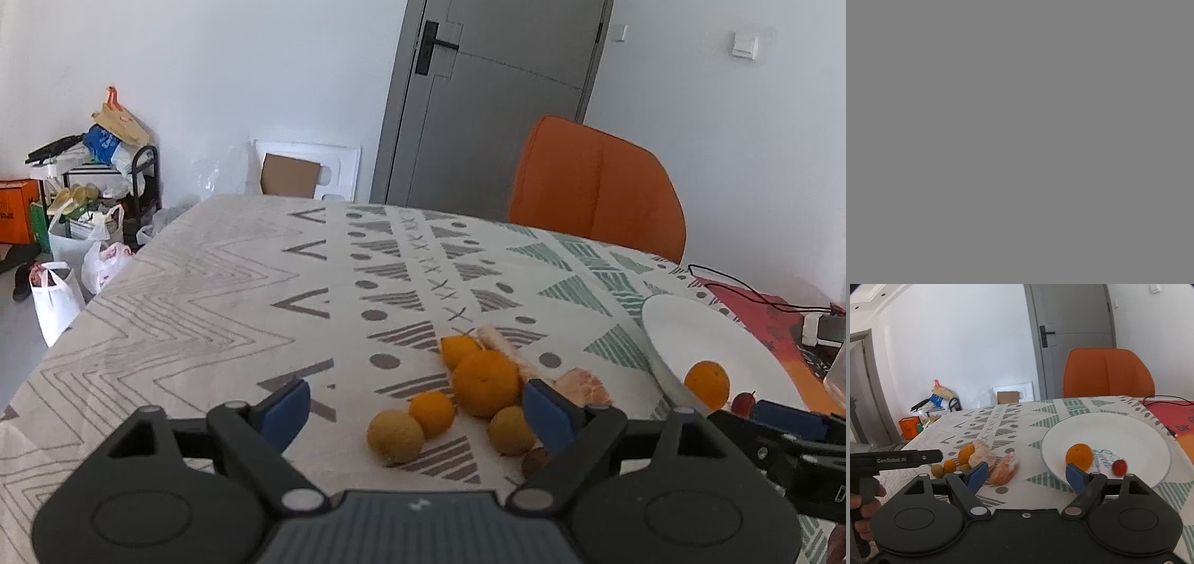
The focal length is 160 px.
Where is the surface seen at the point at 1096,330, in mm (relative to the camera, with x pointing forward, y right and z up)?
(1315, 711, 982)

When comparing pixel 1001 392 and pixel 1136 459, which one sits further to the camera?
pixel 1001 392

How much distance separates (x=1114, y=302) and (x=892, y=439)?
3.697 m

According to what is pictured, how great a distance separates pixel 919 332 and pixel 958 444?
83.02 inches

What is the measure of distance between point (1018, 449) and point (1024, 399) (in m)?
1.480

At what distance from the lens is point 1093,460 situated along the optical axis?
23.5cm

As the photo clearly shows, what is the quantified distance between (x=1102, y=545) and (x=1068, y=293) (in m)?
1.830

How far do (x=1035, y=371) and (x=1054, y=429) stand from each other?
57.65 inches

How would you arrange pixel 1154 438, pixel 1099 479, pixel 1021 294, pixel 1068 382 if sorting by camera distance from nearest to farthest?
1. pixel 1099 479
2. pixel 1154 438
3. pixel 1068 382
4. pixel 1021 294

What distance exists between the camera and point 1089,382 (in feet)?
2.212

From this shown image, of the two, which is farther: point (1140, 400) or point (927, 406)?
point (927, 406)

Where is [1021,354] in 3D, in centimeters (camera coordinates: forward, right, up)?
(155.0, -5.2, 74.2)

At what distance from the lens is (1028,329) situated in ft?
4.655

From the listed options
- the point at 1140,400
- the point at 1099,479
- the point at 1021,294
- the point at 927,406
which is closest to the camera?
the point at 1099,479

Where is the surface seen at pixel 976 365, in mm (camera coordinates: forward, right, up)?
(1648, -564, 689)

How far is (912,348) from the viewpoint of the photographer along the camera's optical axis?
1578 mm

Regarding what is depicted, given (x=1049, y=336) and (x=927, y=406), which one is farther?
(x=927, y=406)

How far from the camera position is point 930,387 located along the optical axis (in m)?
1.816

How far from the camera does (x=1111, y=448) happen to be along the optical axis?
249 millimetres

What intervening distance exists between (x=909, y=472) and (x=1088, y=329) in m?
1.748

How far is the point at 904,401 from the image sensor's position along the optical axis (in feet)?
6.468

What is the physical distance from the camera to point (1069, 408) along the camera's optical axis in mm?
424

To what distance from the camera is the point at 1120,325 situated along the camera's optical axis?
111.1 centimetres
